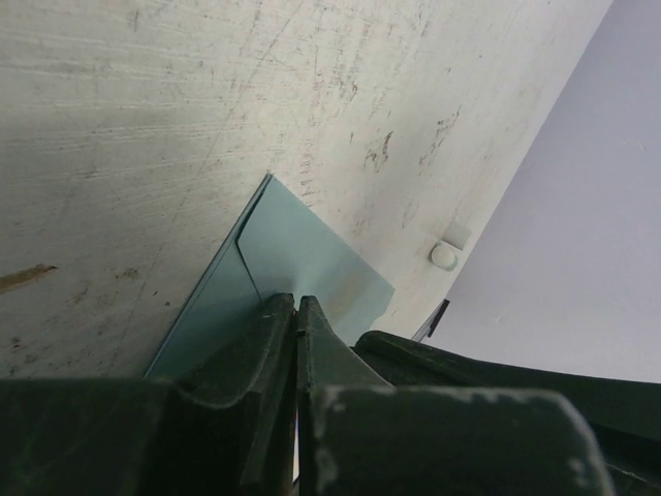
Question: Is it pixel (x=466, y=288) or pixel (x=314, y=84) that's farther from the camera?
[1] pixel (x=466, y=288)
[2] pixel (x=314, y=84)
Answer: 1

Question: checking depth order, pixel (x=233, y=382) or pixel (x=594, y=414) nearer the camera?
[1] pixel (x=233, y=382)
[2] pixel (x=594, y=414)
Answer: 1

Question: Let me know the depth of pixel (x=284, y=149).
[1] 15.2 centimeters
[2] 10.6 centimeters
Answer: 2

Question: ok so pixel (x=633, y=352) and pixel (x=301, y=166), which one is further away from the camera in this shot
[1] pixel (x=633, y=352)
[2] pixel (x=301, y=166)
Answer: 1

